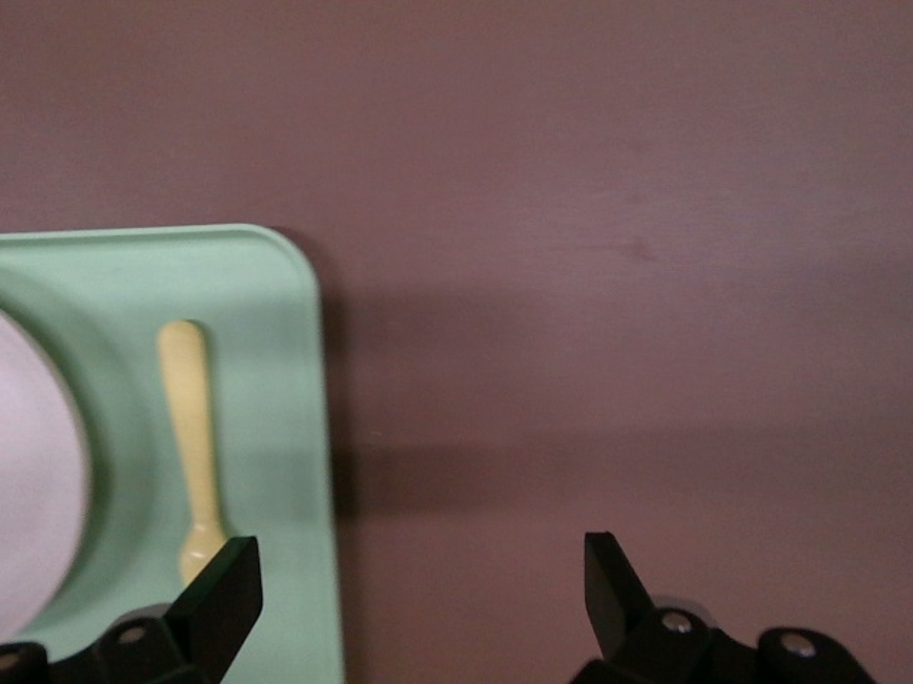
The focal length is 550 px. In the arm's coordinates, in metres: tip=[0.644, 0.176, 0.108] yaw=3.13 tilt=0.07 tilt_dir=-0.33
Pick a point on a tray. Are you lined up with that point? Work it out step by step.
Tray: pixel (93, 292)
Where the gripper would land: (449, 444)
Gap right in the picture ~ -0.172 m
Gap up in the picture ~ 0.077 m
Picture right, in the arm's axes = (cos(yaw), sin(yaw)) = (cos(3.13), sin(3.13)) = (-1.000, 0.012)
Picture up, in the arm's axes = (-sin(yaw), cos(yaw)) = (-0.012, -1.000)
Move = gap right * picture right + gap up * picture up = -0.172 * (-1.000, 0.012) + 0.077 * (-0.012, -1.000) = (0.171, -0.079) m
Target = tip + move = (0.644, 0.176) + (0.171, -0.079) = (0.815, 0.097) m
Distance to move = sqrt(0.171**2 + (-0.079)**2) = 0.188 m
Lined up (within 0.02 m)? 0.188 >= 0.02, so no
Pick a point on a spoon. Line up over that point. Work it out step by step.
Spoon: pixel (181, 342)
Where the gripper would land: (449, 444)
Gap right in the picture ~ -0.128 m
Gap up in the picture ~ 0.053 m
Picture right, in the arm's axes = (cos(yaw), sin(yaw)) = (cos(3.13), sin(3.13)) = (-1.000, 0.012)
Picture up, in the arm's axes = (-sin(yaw), cos(yaw)) = (-0.012, -1.000)
Move = gap right * picture right + gap up * picture up = -0.128 * (-1.000, 0.012) + 0.053 * (-0.012, -1.000) = (0.127, -0.055) m
Target = tip + move = (0.644, 0.176) + (0.127, -0.055) = (0.771, 0.121) m
Distance to move = sqrt(0.127**2 + (-0.055)**2) = 0.138 m
Lined up to begin with (within 0.02 m)? 0.138 >= 0.02, so no
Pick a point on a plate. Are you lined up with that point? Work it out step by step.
Plate: pixel (43, 445)
Where the gripper would land: (449, 444)
Gap right in the picture ~ -0.203 m
Gap up in the picture ~ 0.002 m
Picture right, in the arm's axes = (cos(yaw), sin(yaw)) = (cos(3.13), sin(3.13)) = (-1.000, 0.012)
Picture up, in the arm's axes = (-sin(yaw), cos(yaw)) = (-0.012, -1.000)
Move = gap right * picture right + gap up * picture up = -0.203 * (-1.000, 0.012) + 0.002 * (-0.012, -1.000) = (0.203, -0.004) m
Target = tip + move = (0.644, 0.176) + (0.203, -0.004) = (0.847, 0.172) m
Distance to move = sqrt(0.203**2 + (-0.004)**2) = 0.203 m
Lined up (within 0.02 m)? 0.203 >= 0.02, so no
